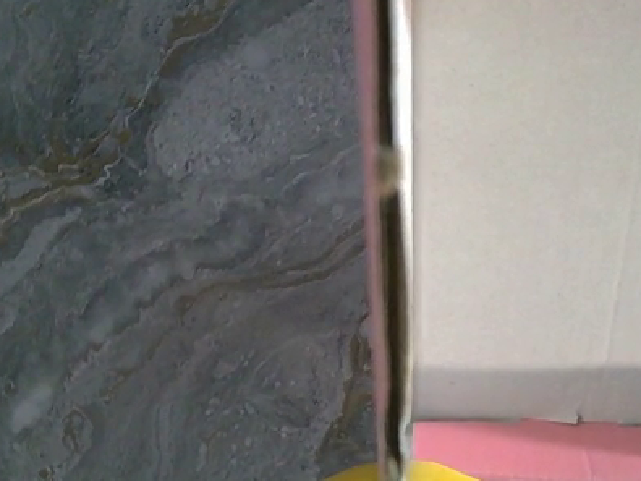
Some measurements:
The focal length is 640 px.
Q1. quick q: point (326, 96) under 10 cm from the cam?
A1. no

Q2. Please compute the straight-line distance between the shallow tray located at (588, 166) and point (46, 352). Give it in cm.
A2. 25.8

Q3. Quick one: depth of point (499, 33)? Give it in cm.
A3. 21.1

Q4. how far away is the shallow tray located at (588, 166) from the camera in this shot
Give it in cm.
A4. 22.3

Q5. Give the depth of point (259, 17) relative to the camera. Give it in cm.
A5. 27.0

